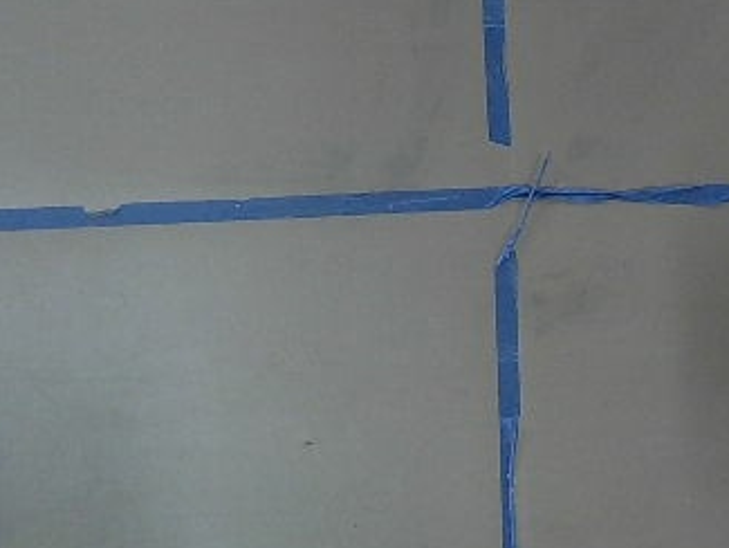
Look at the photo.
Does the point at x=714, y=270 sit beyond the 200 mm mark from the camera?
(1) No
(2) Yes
2
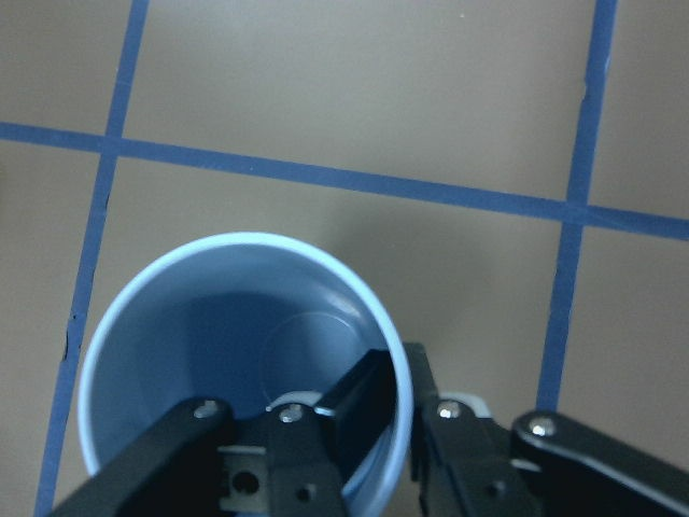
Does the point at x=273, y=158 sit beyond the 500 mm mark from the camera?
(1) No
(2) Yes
1
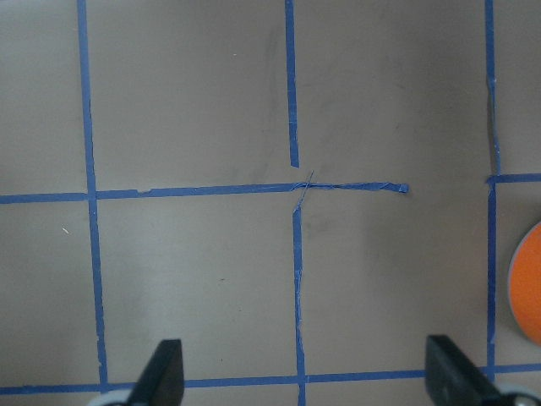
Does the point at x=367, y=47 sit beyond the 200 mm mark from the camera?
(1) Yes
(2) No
1
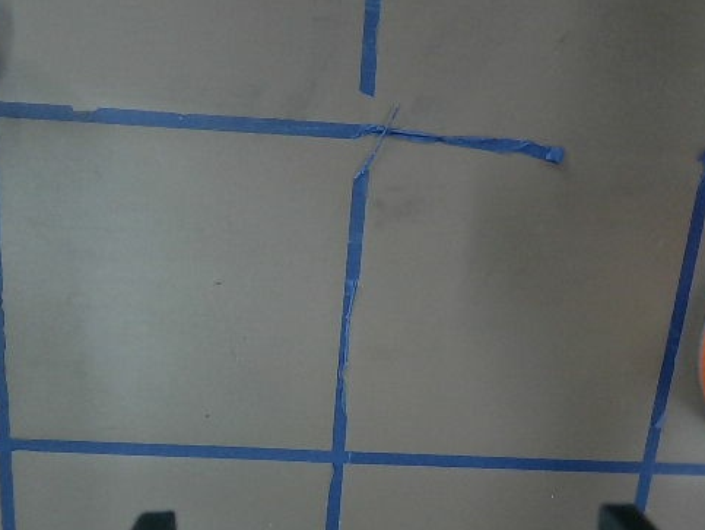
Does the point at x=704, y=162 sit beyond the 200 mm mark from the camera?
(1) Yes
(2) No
1
